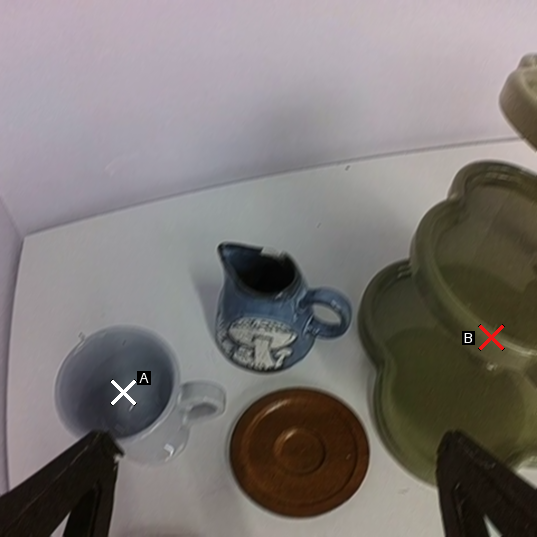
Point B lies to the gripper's right.
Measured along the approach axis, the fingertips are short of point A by 139 millimeters.
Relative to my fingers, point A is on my left.
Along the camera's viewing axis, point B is 187 millimeters out.
